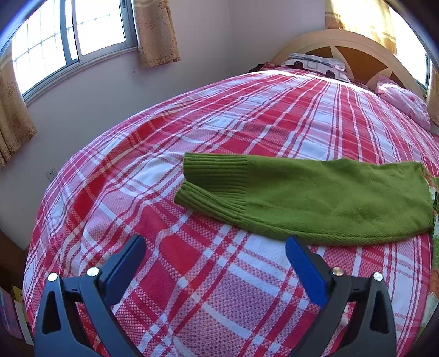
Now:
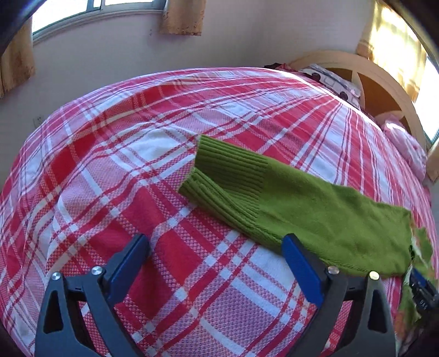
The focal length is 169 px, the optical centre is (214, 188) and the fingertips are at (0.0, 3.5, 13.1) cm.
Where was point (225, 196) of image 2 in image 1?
[212, 197]
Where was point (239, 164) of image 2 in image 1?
[222, 168]
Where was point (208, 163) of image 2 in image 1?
[195, 174]
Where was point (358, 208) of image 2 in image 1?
[356, 176]
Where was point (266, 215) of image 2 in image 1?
[253, 205]
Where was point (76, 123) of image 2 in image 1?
[87, 169]
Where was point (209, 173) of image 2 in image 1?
[197, 182]
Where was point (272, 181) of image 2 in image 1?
[256, 174]
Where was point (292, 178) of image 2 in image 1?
[276, 167]
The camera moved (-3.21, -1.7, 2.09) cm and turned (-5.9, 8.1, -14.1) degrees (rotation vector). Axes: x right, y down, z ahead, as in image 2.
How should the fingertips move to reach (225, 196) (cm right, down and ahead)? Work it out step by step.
Match in image 1: (212, 197)
Lens distortion: small
Corrected for the turn = (212, 197) rotated by (5.9, -8.1, 14.1) degrees = (188, 176)
Parallax in x = 188 - 225 = -37 px
Pixels from centre = 188 - 214 = -26 px
Depth = (focal length * move right - pixels from centre * move ahead) / parallax = (169 * (-3.21) - (-26) * 2.09) / (-37) = (-542.49 - (-54.34)) / (-37) = -488.15 / (-37) = 13.2 cm
Right of the camera = (x - centre x) * depth / focal length = (225 - 214) * 13.2 / 169 = 0.9 cm
Down from the camera = (y - centre y) * depth / focal length = (196 - 188) * 13.2 / 169 = 0.6 cm
Offset = (right, down, depth) - fingertips = (0.9, 0.6, 13.2) - (0.0, 3.5, 13.1) = (0.9, -2.9, 0.1) cm
Between the fingers? no
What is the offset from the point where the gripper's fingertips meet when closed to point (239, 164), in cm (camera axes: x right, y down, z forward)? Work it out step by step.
Match in image 1: (222, 168)
Lens distortion: small
Corrected for the turn = (222, 168) rotated by (5.9, -8.1, 14.1) degrees = (205, 150)
Parallax in x = 205 - 239 = -34 px
Pixels from centre = 205 - 214 = -9 px
Depth = (focal length * move right - pixels from centre * move ahead) / parallax = (169 * (-3.21) - (-9) * 2.09) / (-34) = (-542.49 - (-18.81)) / (-34) = -523.68 / (-34) = 15.4 cm
Right of the camera = (x - centre x) * depth / focal length = (239 - 214) * 15.4 / 169 = 2.3 cm
Down from the camera = (y - centre y) * depth / focal length = (164 - 188) * 15.4 / 169 = -2.2 cm
Offset = (right, down, depth) - fingertips = (2.3, -2.2, 15.4) - (0.0, 3.5, 13.1) = (2.3, -5.7, 2.3) cm
Between the fingers? no
